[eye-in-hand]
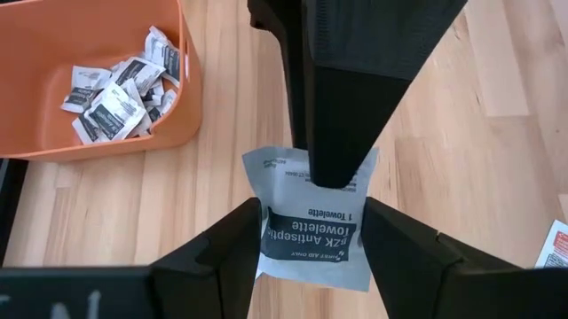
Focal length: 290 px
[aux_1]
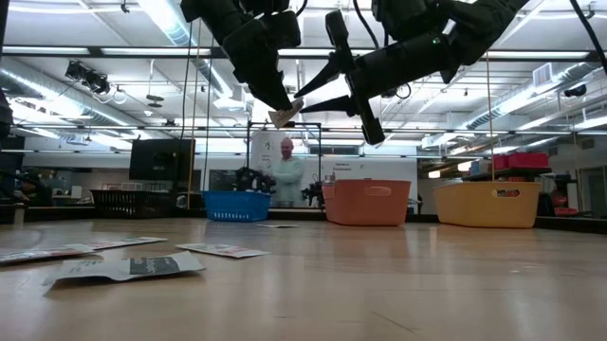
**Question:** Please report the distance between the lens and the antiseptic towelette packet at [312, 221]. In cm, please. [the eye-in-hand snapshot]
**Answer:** about 10.4 centimetres

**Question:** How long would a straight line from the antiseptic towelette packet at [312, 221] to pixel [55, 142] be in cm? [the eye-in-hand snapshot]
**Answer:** about 32.5 centimetres

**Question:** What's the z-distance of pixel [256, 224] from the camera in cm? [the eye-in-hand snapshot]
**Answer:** about 9.0 centimetres

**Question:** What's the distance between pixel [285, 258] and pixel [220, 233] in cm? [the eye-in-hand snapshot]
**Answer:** about 4.4 centimetres

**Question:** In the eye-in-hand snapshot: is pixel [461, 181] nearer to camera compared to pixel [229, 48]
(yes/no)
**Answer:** yes

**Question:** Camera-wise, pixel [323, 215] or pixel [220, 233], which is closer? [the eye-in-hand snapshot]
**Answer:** pixel [220, 233]

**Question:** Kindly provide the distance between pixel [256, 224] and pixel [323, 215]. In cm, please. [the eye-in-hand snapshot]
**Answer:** about 2.6 centimetres

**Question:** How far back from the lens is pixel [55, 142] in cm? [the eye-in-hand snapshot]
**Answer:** about 30.2 centimetres

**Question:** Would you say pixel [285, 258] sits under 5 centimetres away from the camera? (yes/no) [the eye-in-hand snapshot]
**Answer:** no

